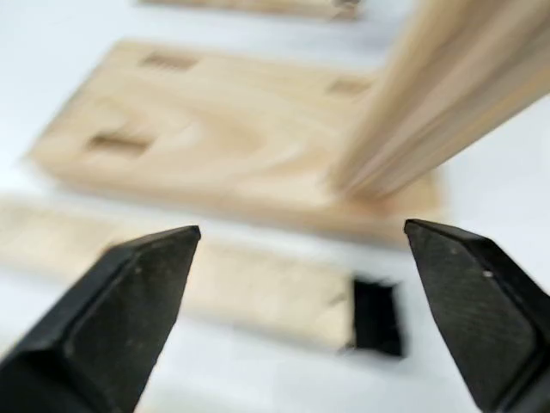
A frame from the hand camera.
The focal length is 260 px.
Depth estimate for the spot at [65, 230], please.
5.8 inches
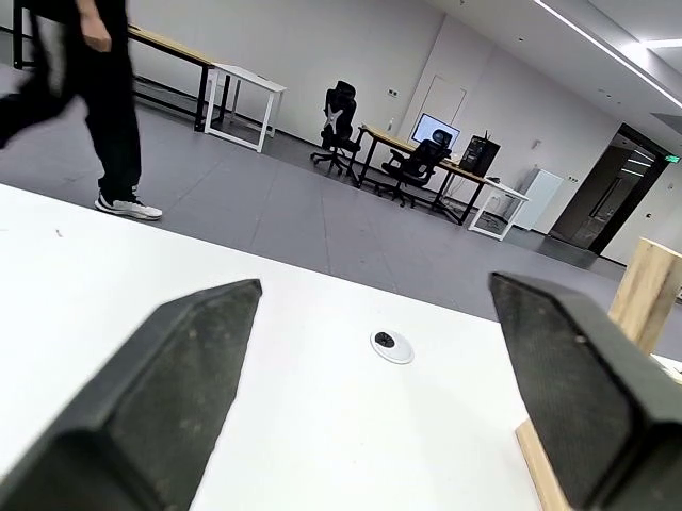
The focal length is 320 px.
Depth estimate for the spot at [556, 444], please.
2.6 inches
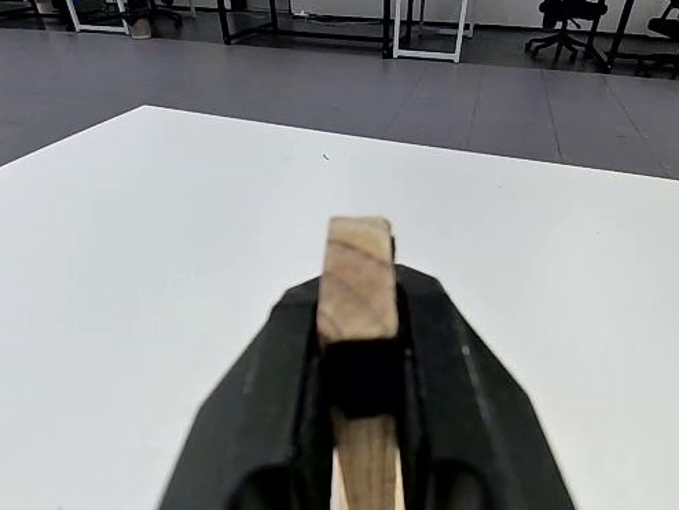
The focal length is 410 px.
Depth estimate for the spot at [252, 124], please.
21.6 inches
